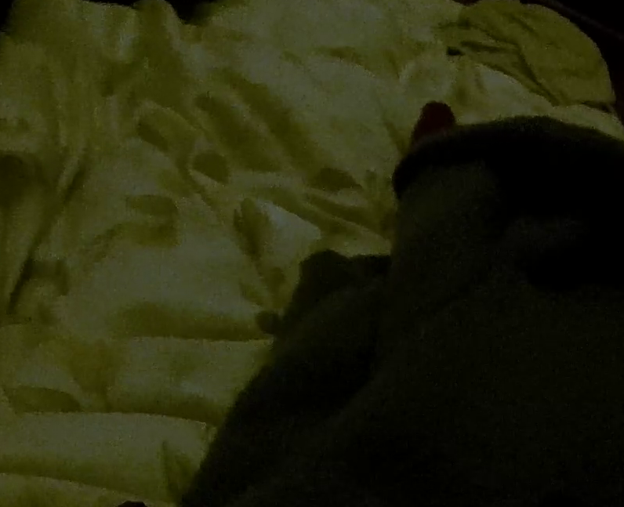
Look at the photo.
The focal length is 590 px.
How far does the camera sit from pixel (x=160, y=115)? 36.7 centimetres or so.
If you measured from the camera, would the pale crumpled leaf-print duvet at (x=69, y=240) or pixel (x=146, y=153) be closer? The pale crumpled leaf-print duvet at (x=69, y=240) is nearer.
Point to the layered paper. I don't see any layered paper in this image.
